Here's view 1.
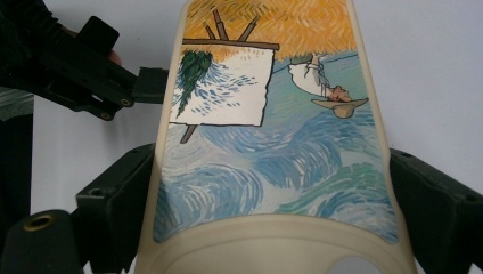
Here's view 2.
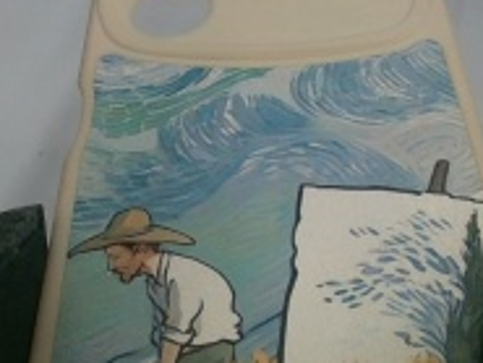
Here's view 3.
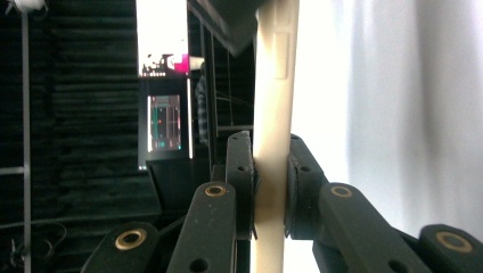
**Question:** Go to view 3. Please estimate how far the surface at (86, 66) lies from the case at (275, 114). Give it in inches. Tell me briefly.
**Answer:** approx 96.7 inches

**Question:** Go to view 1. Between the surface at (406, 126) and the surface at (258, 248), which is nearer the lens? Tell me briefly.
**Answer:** The surface at (258, 248), it seems.

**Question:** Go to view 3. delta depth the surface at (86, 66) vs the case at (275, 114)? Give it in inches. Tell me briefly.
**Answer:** 78.3 inches farther.

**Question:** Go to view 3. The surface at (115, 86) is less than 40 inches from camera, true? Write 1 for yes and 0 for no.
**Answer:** 0

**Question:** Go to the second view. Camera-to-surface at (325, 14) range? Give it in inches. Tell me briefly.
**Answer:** Roughly 4.5 inches from the viewpoint.

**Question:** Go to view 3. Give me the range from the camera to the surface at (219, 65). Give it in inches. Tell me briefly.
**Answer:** Roughly 79.4 inches.

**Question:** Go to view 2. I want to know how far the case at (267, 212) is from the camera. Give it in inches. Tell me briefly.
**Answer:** The camera is 3.4 inches from the case at (267, 212).

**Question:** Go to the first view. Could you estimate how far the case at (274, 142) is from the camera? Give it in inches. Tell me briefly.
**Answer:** About 2.9 inches.

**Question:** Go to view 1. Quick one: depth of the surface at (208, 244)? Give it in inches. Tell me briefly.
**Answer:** I'd estimate 2.4 inches.

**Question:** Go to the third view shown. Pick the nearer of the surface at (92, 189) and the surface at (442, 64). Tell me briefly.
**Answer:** The surface at (442, 64) is closest.

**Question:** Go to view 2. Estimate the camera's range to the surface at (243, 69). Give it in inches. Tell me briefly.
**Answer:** Roughly 4.1 inches.

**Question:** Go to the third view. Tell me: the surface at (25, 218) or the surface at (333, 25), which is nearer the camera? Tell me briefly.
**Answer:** The surface at (333, 25) is closest.

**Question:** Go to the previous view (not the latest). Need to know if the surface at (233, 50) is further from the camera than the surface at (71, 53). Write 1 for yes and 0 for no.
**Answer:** 0

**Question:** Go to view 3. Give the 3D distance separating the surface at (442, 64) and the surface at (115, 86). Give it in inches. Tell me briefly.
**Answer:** Estimated: 90.8 inches.

